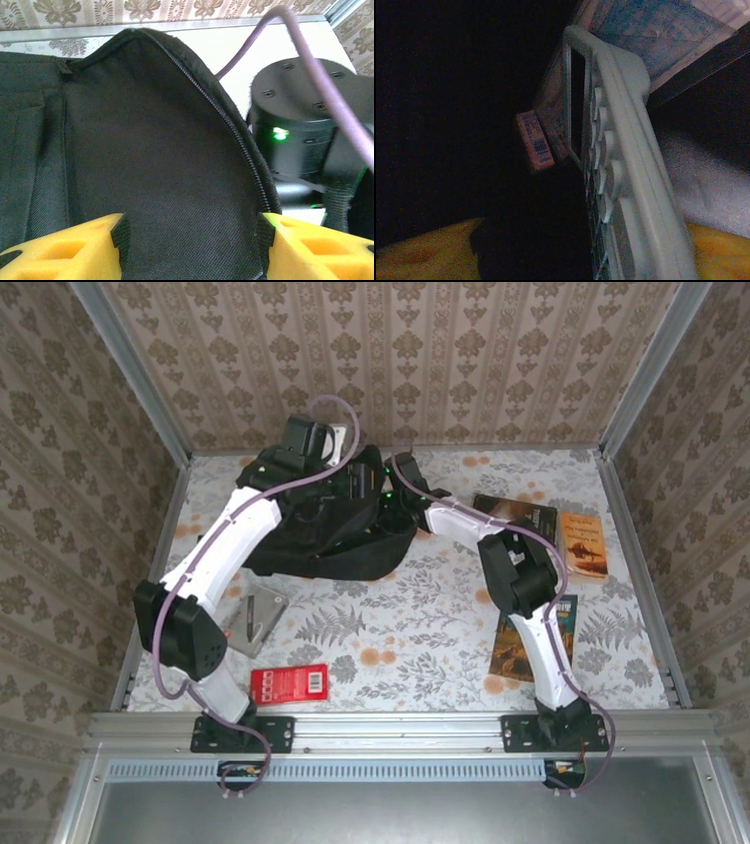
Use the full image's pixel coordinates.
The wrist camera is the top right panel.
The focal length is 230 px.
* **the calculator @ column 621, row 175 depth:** 2.7 inches
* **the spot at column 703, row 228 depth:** 3.0 inches
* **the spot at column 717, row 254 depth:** 2.5 inches
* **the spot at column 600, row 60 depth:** 3.4 inches
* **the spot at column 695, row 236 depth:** 2.8 inches
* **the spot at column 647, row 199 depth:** 2.4 inches
